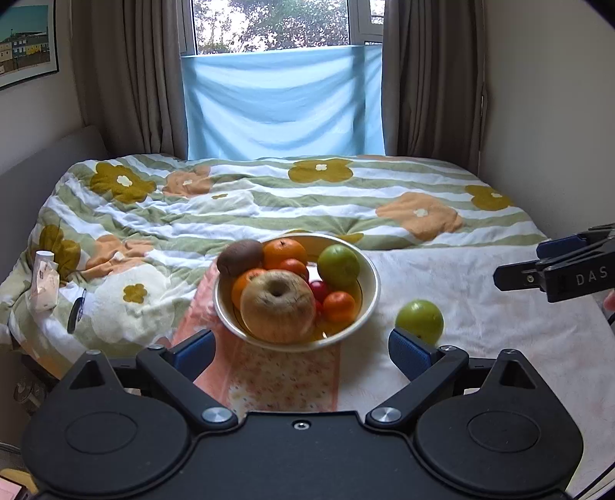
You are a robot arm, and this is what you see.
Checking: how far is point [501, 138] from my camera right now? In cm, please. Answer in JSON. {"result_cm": 104.9}
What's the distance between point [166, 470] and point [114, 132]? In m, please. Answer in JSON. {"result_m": 1.781}
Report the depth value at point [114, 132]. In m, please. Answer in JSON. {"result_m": 1.243}
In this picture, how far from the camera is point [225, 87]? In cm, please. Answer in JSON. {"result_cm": 131.6}
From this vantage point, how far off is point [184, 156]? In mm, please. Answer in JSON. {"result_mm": 1510}
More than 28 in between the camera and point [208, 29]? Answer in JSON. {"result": true}
